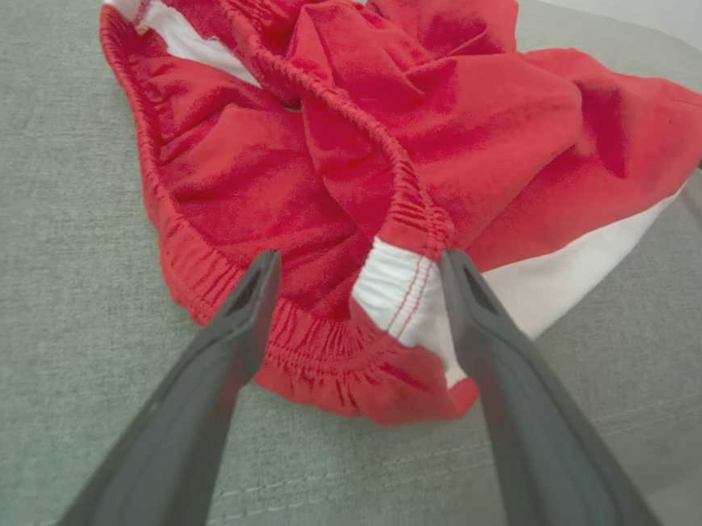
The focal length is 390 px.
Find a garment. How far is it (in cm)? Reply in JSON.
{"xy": [364, 140], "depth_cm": 14.3}
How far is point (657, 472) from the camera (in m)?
0.147
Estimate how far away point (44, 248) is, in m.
0.133
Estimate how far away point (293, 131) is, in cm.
16.6
